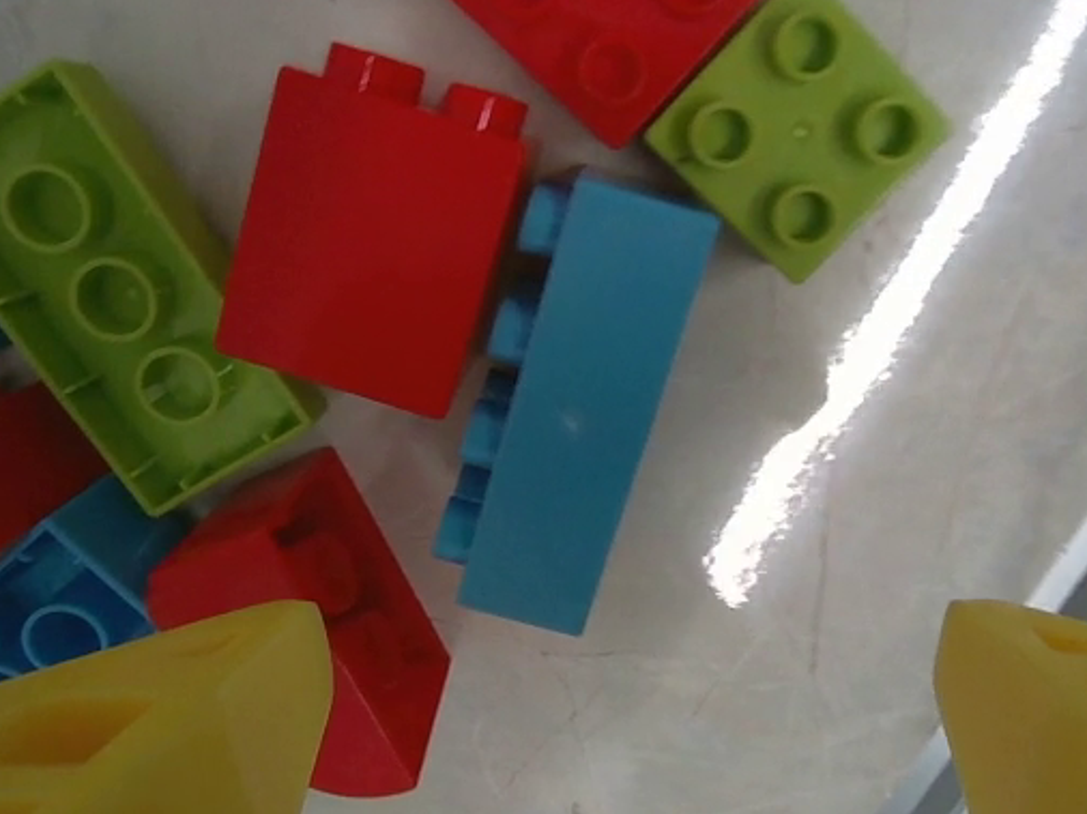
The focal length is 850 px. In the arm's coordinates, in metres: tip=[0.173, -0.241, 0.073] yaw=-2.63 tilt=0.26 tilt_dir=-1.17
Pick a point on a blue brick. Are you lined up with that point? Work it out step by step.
Blue brick: pixel (574, 400)
Where the gripper would land: (626, 542)
Offset right in the image ≈ -0.007 m
Offset up in the image ≈ 0.021 m
Image right, in the arm's axes = (cos(yaw), sin(yaw)) = (cos(-2.63), sin(-2.63)) = (-0.872, -0.490)
Image up, in the arm's axes = (-sin(yaw), cos(yaw)) = (0.490, -0.872)
Move = offset right × image right + offset up × image up = -0.007 × (-0.872, -0.490) + 0.021 × (0.490, -0.872) = (0.016, -0.015) m
New position = tip + move = (0.173, -0.241) + (0.016, -0.015) = (0.189, -0.256) m
Distance to move = √(0.016² + (-0.015)²) = 0.022 m
Lined up (within 0.02 m)? 0.022 ≥ 0.02, so no
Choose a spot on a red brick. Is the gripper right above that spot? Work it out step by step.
Red brick: pixel (381, 239)
Where the gripper would land: (626, 542)
Offset right in the image ≈ -0.031 m
Offset up in the image ≈ 0.043 m
Image right, in the arm's axes = (cos(yaw), sin(yaw)) = (cos(-2.63), sin(-2.63)) = (-0.872, -0.490)
Image up, in the arm's axes = (-sin(yaw), cos(yaw)) = (0.490, -0.872)
Move = offset right × image right + offset up × image up = -0.031 × (-0.872, -0.490) + 0.043 × (0.490, -0.872) = (0.048, -0.022) m
New position = tip + move = (0.173, -0.241) + (0.048, -0.022) = (0.221, -0.263) m
Distance to move = √(0.048² + (-0.022)²) = 0.053 m
Lined up (within 0.02 m)? 0.053 ≥ 0.02, so no
